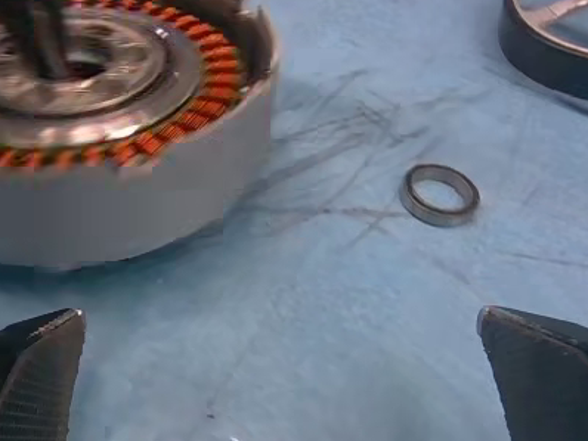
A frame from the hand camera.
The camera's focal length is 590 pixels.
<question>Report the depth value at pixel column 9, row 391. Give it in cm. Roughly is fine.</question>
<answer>Approximately 7cm</answer>
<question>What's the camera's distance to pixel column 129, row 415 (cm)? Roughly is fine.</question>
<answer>Approximately 11cm</answer>
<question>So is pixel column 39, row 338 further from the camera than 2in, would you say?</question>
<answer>Yes</answer>
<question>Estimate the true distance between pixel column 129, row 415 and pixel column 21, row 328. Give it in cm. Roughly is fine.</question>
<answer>Approximately 4cm</answer>
